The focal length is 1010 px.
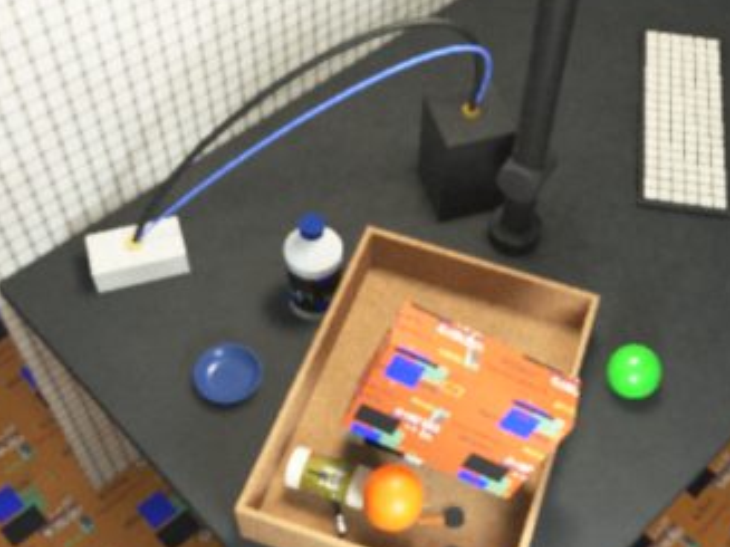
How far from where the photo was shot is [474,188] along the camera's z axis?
1.33 metres

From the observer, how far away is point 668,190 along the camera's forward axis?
1390mm

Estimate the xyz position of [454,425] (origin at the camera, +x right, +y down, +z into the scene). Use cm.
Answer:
(9.2, 15.7, 103.7)

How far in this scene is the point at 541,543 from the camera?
3.661 ft

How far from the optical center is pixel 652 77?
1518mm

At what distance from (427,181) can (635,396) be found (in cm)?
40.6

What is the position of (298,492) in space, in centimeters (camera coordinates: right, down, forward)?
(-7.6, 24.8, 114.8)

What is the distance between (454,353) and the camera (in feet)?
3.27

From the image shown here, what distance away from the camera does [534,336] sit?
126.9cm

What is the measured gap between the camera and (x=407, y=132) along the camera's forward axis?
146.9 centimetres

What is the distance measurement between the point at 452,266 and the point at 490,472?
0.29 metres

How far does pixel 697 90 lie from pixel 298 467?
2.781 feet

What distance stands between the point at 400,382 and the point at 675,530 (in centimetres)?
99.9

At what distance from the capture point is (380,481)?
3.422 feet
